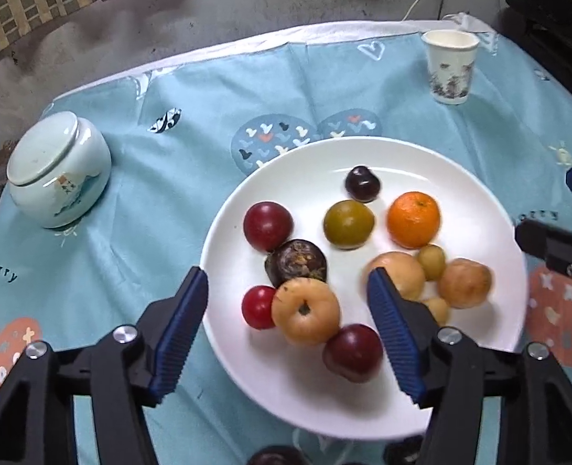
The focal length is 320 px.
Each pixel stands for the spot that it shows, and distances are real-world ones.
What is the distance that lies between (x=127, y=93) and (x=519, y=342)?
0.579m

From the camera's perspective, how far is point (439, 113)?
13.34 inches

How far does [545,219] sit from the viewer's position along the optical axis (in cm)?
25.0

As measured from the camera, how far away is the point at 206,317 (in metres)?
0.215

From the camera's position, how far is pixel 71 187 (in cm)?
27.3

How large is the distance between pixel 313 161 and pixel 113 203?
21.8 cm

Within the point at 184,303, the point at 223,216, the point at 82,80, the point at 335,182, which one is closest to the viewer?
the point at 184,303

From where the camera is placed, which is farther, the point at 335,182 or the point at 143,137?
the point at 143,137

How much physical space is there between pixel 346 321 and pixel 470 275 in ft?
0.317

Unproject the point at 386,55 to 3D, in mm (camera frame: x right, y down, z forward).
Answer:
(149, -254, 403)

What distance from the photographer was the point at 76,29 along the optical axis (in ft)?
2.241

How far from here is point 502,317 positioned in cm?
19.9

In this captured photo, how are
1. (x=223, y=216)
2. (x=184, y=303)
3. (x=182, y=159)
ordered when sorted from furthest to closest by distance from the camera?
(x=182, y=159) > (x=223, y=216) > (x=184, y=303)

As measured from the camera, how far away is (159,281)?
265 mm

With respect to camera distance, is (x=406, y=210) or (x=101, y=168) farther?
(x=101, y=168)

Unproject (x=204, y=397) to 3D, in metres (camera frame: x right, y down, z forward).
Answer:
(-0.059, 0.123, 0.209)

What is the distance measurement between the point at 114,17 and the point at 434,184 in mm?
972

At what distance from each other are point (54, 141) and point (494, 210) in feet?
1.410

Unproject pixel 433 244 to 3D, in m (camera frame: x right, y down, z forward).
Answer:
(0.125, 0.013, 0.255)

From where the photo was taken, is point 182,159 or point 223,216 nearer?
point 223,216

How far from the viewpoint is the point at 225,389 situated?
0.216 m

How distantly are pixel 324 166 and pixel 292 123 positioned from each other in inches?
3.62

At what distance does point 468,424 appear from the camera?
0.163 feet
